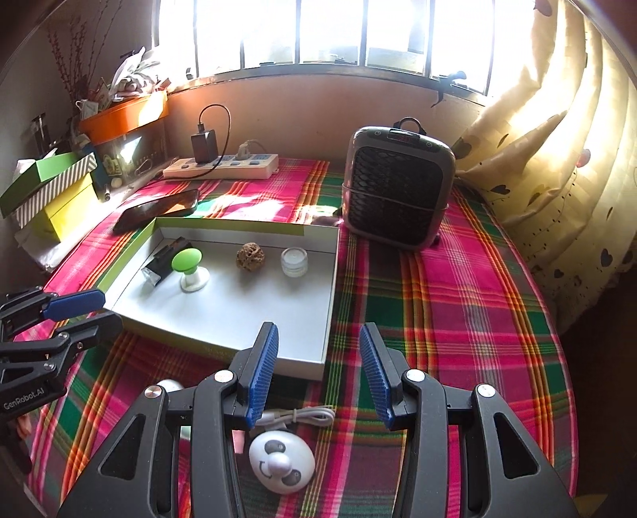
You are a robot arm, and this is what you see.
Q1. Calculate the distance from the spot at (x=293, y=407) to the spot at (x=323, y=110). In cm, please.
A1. 53.1 centimeters

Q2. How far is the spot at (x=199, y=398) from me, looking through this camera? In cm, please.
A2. 6.3 centimeters

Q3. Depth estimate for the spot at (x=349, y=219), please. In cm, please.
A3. 28.0 centimeters

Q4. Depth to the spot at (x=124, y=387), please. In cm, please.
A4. 14.7 centimeters

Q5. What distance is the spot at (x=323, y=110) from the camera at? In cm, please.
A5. 45.3 centimeters

